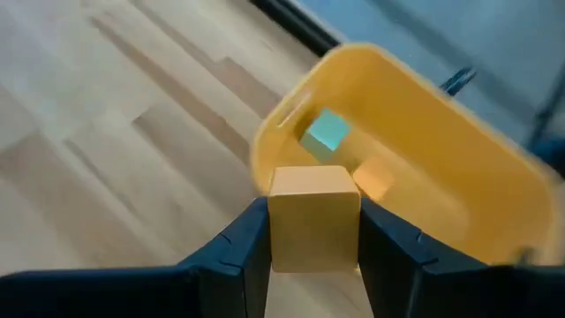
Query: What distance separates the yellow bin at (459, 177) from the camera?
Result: 257 mm
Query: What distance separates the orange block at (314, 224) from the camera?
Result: 93 mm
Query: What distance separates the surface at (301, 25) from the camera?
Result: 313 mm
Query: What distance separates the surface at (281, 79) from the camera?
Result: 299 mm
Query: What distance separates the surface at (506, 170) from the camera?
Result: 225 mm
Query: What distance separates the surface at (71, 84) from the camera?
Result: 248 mm
